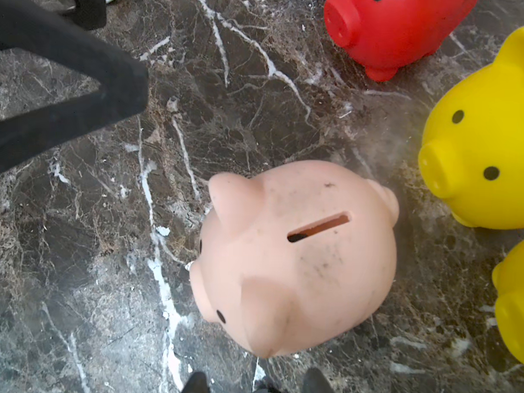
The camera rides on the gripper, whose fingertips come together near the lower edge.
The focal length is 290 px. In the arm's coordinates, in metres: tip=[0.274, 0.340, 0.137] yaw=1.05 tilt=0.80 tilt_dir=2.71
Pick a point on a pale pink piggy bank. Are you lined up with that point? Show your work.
Pale pink piggy bank: pixel (294, 268)
Going straight down, the gripper lands at: (269, 355)
Gap right in the image: about 0.016 m
Gap up in the image: about 0.041 m
Image right, in the arm's axes = (cos(yaw), sin(yaw)) = (cos(1.05), sin(1.05)) = (0.498, 0.867)
Image up, in the arm's axes = (-sin(yaw), cos(yaw)) = (-0.867, 0.498)
Move = gap right * image right + gap up * image up = 0.016 * (0.498, 0.867) + 0.041 * (-0.867, 0.498) = (-0.028, 0.034) m
New position = tip + move = (0.274, 0.340) + (-0.028, 0.034) = (0.246, 0.374) m
Length of the move = sqrt((-0.028)^2 + 0.034^2) = 0.044 m
Lined up (within 0.02 m)? 0.044 >= 0.02, so no
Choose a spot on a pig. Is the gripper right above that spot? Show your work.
Pig: pixel (394, 10)
Going straight down, the gripper lands at: (269, 355)
Gap right in the image: about 0.090 m
Gap up in the image: about 0.209 m
Image right, in the arm's axes = (cos(yaw), sin(yaw)) = (cos(1.05), sin(1.05)) = (0.498, 0.867)
Image up, in the arm's axes = (-sin(yaw), cos(yaw)) = (-0.867, 0.498)
Move = gap right * image right + gap up * image up = 0.090 * (0.498, 0.867) + 0.209 * (-0.867, 0.498) = (-0.136, 0.182) m
New position = tip + move = (0.274, 0.340) + (-0.136, 0.182) = (0.138, 0.522) m
Length of the move = sqrt((-0.136)^2 + 0.182^2) = 0.227 m
Lined up (within 0.02 m)? 0.227 >= 0.02, so no
